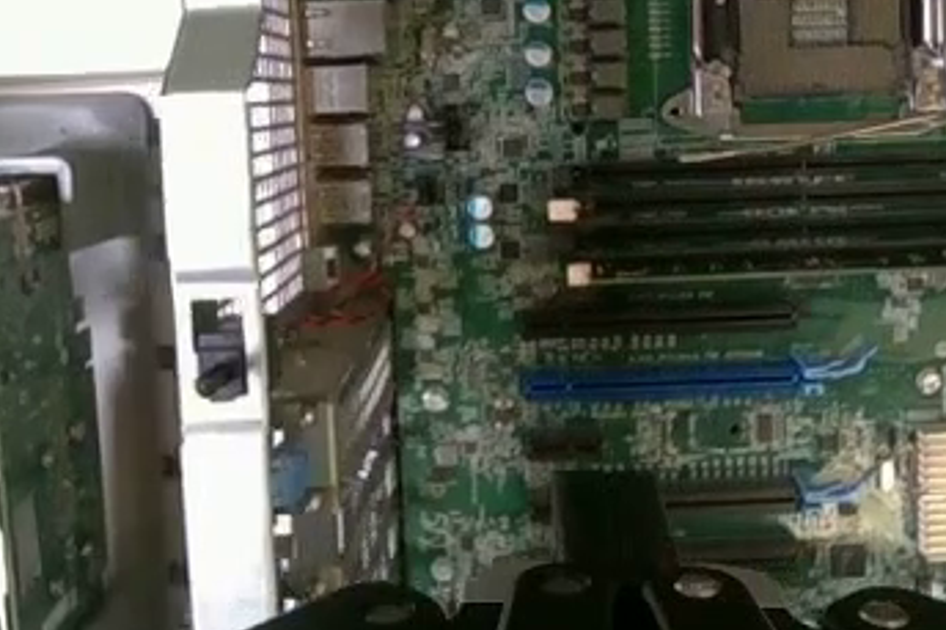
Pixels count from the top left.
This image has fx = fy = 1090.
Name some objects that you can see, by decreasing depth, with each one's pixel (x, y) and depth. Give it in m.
- blue plastic part: [815, 491], 0.359 m
- black RAM slot: [779, 496], 0.358 m
- black RAM slot: [570, 315], 0.355 m
- blue expansion slot: [785, 378], 0.353 m
- blue plastic part: [290, 471], 0.236 m

